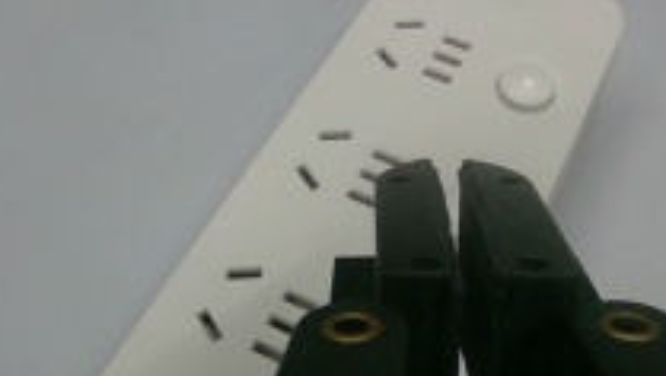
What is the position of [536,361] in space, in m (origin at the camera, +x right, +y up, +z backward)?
(0.025, -0.021, -0.081)

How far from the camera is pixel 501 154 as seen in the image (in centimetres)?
16.9

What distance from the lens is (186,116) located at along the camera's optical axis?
221 millimetres

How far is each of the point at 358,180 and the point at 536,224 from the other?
0.080 metres

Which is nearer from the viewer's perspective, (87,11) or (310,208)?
(310,208)

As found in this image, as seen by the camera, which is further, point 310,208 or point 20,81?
point 20,81

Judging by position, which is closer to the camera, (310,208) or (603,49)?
(310,208)

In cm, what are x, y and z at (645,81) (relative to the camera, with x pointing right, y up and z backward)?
(10.2, 3.5, -22.0)

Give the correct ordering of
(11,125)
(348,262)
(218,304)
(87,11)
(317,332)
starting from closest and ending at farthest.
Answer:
1. (317,332)
2. (348,262)
3. (218,304)
4. (11,125)
5. (87,11)

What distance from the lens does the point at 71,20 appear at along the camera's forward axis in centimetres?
24.9

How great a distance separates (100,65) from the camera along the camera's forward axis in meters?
0.236

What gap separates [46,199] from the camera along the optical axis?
0.207 metres

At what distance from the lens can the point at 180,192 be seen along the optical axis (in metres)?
0.205

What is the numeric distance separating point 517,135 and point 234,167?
0.084 metres

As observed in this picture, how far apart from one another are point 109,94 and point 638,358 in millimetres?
195

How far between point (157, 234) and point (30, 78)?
77 millimetres

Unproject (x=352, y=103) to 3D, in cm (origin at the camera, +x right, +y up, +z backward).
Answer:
(0.5, 2.1, -18.1)

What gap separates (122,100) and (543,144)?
13.1 centimetres

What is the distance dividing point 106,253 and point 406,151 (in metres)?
0.088

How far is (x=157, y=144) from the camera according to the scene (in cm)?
21.6

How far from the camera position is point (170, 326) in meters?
0.149

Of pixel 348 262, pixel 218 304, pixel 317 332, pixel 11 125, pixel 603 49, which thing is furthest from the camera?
pixel 11 125

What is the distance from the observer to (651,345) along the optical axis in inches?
2.75
